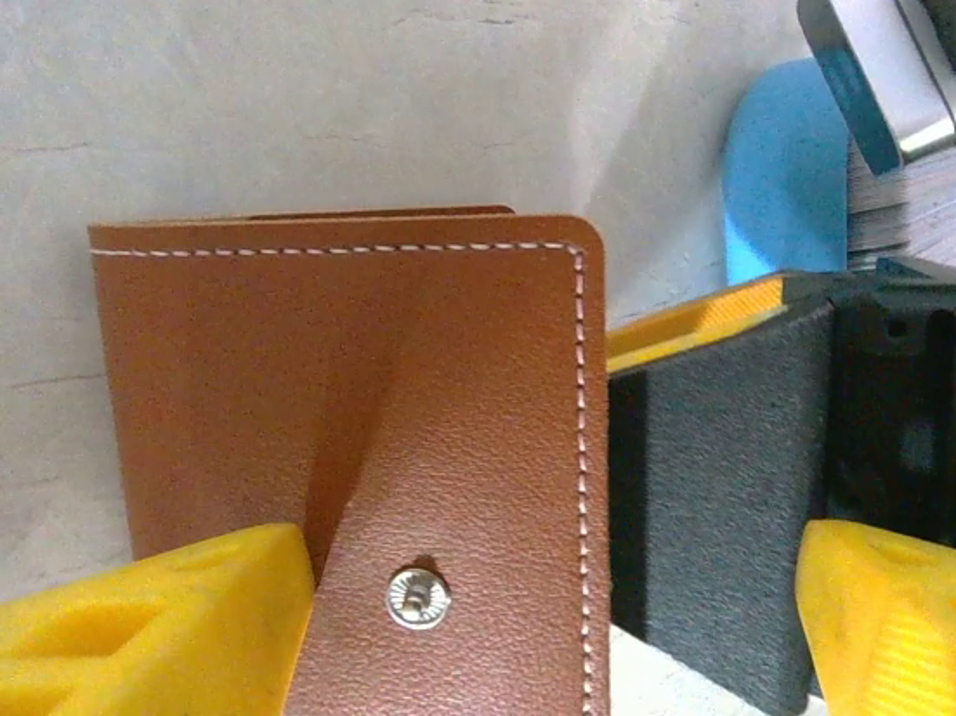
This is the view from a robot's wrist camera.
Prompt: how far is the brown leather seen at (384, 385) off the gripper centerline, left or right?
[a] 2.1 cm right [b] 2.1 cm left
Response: [b]

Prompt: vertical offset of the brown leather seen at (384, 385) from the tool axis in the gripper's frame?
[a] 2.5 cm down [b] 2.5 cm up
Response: [b]

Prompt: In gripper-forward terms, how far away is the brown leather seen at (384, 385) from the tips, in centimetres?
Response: 0.5 cm

